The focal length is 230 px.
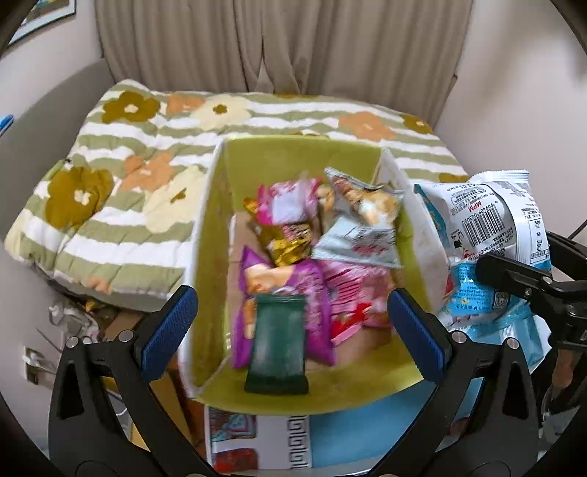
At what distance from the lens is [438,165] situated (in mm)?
837

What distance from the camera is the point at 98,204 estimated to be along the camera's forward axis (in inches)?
20.60

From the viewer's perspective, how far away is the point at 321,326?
0.669 ft

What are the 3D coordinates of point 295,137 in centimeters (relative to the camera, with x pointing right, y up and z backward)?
(0.4, 12.2, -30.0)

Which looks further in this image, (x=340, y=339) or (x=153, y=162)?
(x=153, y=162)

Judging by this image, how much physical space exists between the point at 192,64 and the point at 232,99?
0.45m

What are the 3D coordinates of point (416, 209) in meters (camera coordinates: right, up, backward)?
(0.155, 0.019, -0.254)

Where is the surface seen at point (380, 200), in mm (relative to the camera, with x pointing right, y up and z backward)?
(98, 27, -240)

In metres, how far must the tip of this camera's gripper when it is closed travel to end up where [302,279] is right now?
0.09

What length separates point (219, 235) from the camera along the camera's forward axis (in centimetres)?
26.1

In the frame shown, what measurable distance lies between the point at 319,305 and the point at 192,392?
0.460 feet

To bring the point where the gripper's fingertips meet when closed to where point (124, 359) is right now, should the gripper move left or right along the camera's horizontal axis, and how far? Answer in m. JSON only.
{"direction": "left", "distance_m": 0.055}

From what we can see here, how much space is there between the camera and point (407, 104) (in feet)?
3.91

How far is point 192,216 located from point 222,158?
0.34m

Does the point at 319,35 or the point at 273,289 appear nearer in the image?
the point at 273,289

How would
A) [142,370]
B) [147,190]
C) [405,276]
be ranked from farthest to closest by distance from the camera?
[147,190]
[405,276]
[142,370]

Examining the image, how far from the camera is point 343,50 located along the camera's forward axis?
3.026 feet

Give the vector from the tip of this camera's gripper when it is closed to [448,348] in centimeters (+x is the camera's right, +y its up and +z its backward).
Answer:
(5.5, -0.9, 7.3)

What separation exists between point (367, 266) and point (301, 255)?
0.08 m

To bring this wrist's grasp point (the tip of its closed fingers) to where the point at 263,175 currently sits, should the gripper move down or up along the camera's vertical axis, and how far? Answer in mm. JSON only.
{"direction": "up", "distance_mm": 107}

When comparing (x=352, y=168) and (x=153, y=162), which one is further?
(x=153, y=162)

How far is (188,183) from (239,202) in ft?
1.27

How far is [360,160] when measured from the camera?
0.33m

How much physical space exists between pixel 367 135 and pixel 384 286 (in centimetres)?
84.4

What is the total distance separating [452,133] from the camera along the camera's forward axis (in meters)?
1.03

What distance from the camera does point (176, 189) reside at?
613mm

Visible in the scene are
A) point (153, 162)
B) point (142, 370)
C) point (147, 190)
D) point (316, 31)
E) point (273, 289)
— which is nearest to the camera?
point (142, 370)
